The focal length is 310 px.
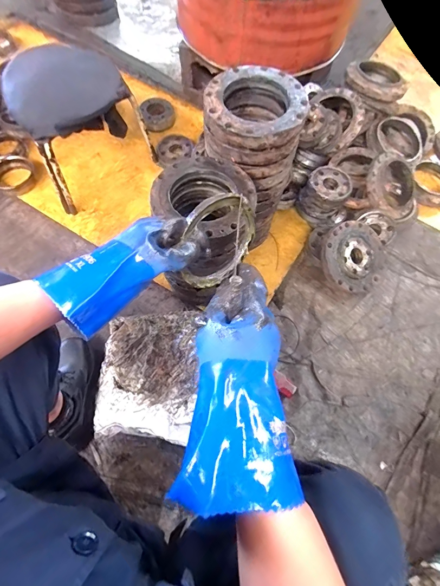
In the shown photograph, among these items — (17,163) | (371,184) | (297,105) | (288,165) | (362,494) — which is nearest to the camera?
(362,494)

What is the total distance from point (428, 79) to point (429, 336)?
111.8cm

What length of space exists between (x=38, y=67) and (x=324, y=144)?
785mm

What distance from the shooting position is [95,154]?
106.8 centimetres

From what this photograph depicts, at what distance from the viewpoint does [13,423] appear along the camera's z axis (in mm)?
399

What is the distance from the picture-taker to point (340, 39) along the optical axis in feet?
3.133

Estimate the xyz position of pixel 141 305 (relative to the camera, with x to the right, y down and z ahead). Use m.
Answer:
(-0.219, 0.034, 0.874)

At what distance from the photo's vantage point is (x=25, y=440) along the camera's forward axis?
407 millimetres

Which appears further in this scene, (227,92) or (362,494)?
(227,92)

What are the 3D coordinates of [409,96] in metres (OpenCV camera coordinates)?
(0.792, -0.819, 1.305)

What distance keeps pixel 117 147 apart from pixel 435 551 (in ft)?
4.561

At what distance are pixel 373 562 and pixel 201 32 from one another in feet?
3.865

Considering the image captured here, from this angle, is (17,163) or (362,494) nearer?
(362,494)

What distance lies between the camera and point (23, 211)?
0.977m

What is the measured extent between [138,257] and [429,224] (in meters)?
1.024

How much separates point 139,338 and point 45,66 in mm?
706

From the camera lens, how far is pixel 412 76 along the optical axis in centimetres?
131.6

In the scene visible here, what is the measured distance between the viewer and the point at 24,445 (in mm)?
405

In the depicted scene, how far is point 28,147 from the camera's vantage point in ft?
3.481

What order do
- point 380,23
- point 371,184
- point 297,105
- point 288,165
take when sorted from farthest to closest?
point 380,23 > point 371,184 > point 288,165 > point 297,105

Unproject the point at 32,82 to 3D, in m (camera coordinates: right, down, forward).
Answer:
(-0.450, -0.506, 0.751)

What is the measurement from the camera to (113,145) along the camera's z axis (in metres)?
1.084

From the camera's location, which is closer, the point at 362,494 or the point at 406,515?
the point at 362,494
